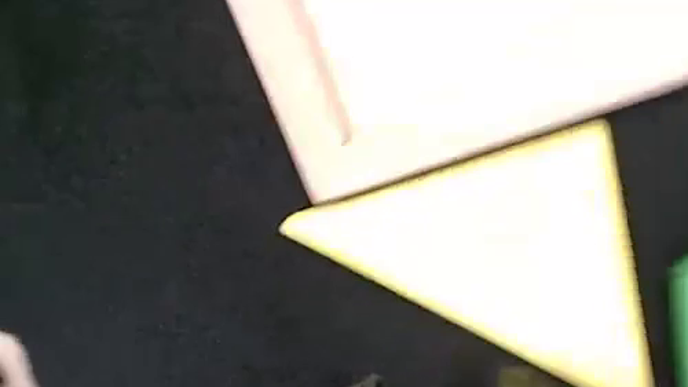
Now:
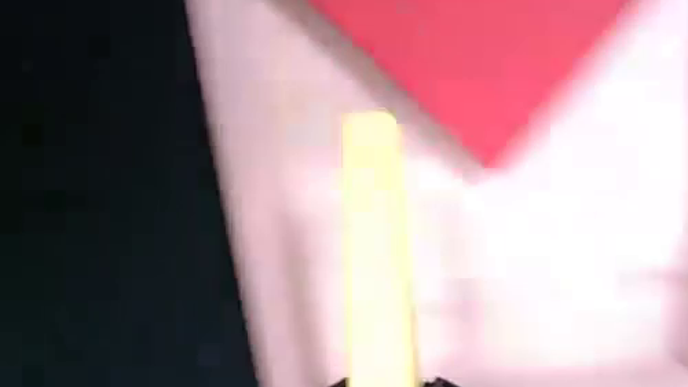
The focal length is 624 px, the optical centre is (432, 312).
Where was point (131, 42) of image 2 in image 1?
out of view
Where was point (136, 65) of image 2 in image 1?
out of view
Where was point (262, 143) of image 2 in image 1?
out of view
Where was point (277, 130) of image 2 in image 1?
out of view
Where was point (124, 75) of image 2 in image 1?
out of view
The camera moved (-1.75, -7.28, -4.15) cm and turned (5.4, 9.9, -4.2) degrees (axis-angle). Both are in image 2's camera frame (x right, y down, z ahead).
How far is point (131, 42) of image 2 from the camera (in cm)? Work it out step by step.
In image 1: out of view, so can't triangulate
Estimated depth ~ 12.8 cm
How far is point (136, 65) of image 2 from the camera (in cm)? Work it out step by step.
In image 1: out of view, so can't triangulate
Estimated depth ~ 12.9 cm
